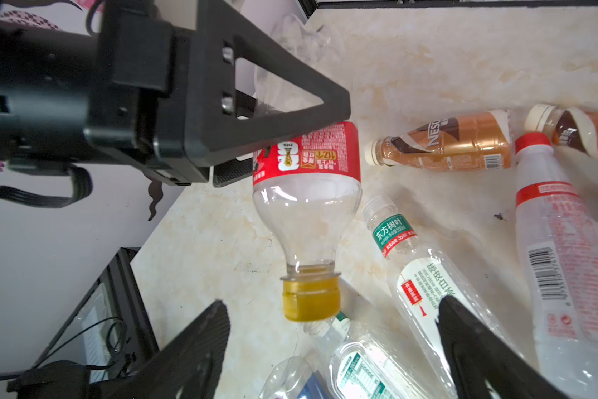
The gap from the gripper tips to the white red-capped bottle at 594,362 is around 182 millimeters.
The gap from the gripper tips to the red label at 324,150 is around 68 millimeters.
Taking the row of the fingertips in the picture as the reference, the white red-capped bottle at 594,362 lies below it.
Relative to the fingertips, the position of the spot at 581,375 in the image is lower.
